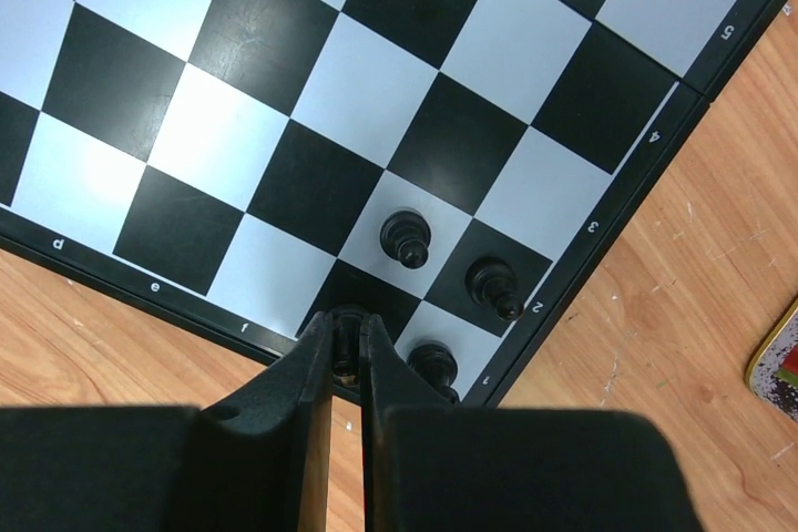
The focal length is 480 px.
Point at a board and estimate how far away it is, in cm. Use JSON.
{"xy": [182, 146], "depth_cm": 13.9}
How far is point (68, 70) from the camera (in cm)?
13.1
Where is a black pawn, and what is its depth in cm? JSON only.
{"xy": [403, 232], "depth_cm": 14.3}
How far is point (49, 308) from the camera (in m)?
0.171
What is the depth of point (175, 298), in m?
0.154
